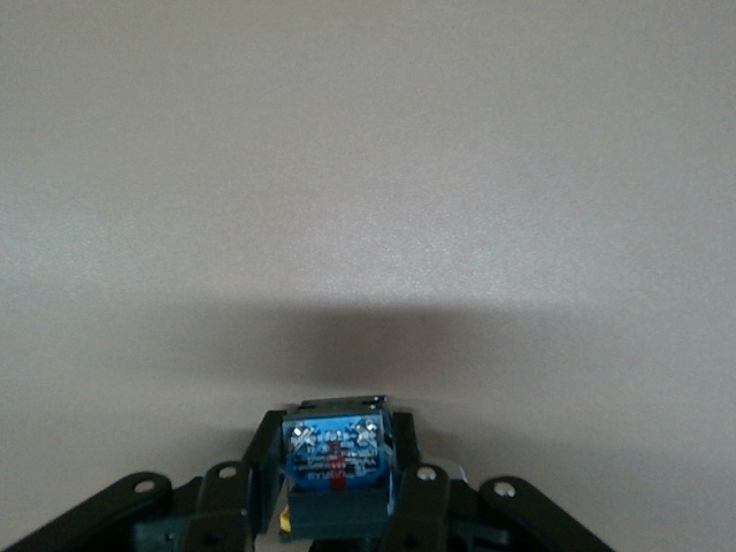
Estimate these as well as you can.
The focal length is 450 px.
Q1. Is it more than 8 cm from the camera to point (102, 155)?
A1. yes

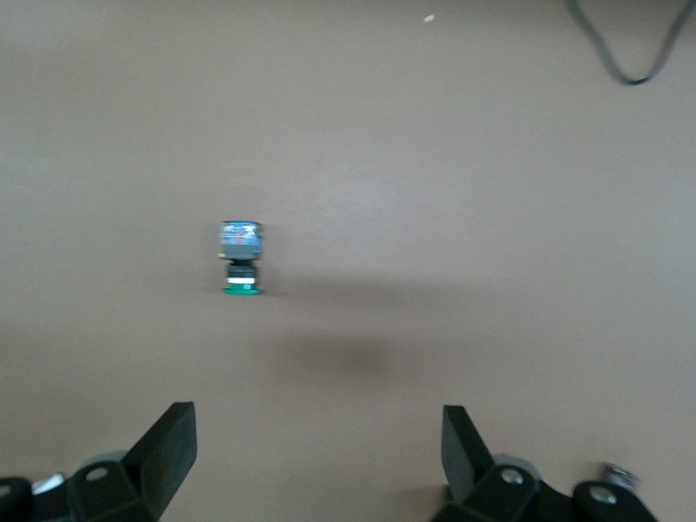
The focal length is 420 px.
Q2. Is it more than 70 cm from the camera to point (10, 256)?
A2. no

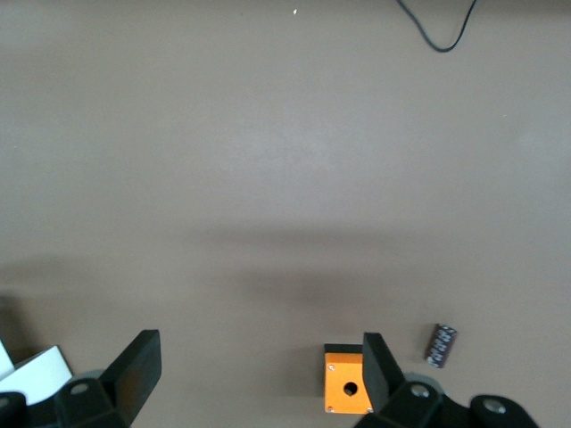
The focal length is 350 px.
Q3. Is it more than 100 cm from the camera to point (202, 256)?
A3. no

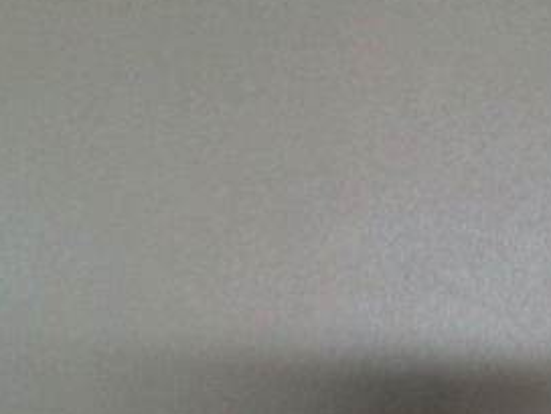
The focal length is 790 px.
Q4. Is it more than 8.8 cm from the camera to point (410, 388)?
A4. yes

